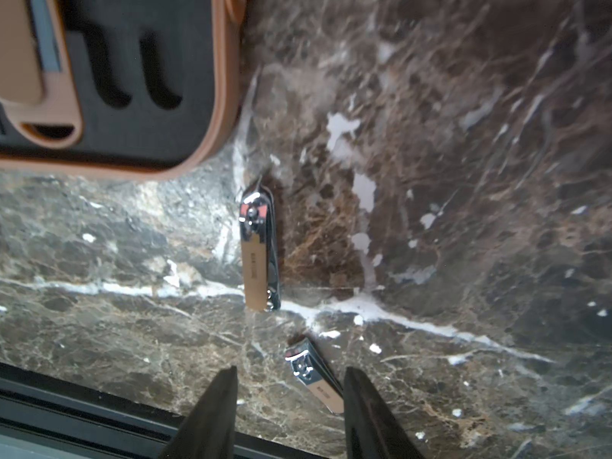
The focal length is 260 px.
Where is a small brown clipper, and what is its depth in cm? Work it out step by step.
Position in the image: (316, 377)
Edge pixels: (305, 385), (330, 369)
Apparent span = sqrt((330 - 305)^2 + (385 - 369)^2) = 30 px
Physical span ≈ 1.6 cm
Depth = focal length * physical span / apparent span = 260 * 1.6 / 30 = 13.9 cm
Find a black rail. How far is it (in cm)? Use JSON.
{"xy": [44, 389], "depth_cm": 15.6}
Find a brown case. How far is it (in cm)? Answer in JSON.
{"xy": [218, 98], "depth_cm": 7.4}
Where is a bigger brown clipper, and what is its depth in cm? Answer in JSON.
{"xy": [258, 254], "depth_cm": 10.6}
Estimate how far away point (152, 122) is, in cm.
8.2
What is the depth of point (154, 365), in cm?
14.5
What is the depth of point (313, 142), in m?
0.10
